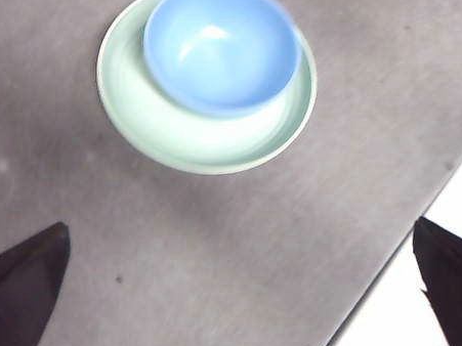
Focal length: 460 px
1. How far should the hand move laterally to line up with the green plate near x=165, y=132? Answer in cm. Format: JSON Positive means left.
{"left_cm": 7.0}
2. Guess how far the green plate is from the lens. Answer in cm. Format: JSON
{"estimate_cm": 41.3}
